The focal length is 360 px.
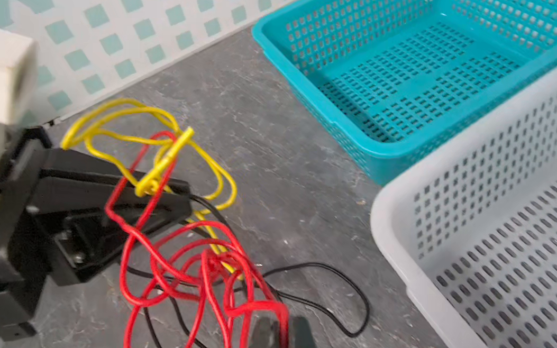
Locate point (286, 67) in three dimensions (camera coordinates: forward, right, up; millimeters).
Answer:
(372, 8, 108)

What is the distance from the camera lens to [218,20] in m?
0.677

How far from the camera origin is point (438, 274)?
0.325m

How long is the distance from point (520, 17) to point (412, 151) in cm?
31.9

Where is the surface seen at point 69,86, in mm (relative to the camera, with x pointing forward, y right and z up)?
(611, -362, 144)

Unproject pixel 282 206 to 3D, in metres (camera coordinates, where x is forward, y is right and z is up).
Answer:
(0.401, 0.004, -0.032)

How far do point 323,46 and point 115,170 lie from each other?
35.7cm

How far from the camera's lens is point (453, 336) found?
0.680 ft

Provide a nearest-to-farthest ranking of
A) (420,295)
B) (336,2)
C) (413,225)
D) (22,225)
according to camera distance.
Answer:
(22,225), (420,295), (413,225), (336,2)

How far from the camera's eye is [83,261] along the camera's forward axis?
0.211 metres

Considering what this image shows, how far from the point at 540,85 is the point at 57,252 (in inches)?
14.82

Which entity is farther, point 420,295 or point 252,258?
point 252,258

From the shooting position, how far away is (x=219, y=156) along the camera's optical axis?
0.460 m

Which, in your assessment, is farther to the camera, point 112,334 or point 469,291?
point 112,334

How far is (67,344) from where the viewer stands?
355mm

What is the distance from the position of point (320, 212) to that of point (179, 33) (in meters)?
0.455

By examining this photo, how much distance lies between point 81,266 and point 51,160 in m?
0.059

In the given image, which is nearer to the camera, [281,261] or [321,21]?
[281,261]

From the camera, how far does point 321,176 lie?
415 mm

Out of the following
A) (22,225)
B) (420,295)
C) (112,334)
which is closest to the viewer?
(22,225)

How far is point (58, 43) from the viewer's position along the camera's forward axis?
0.561m

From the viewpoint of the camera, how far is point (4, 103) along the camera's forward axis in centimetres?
14.5

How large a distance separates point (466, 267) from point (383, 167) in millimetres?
109
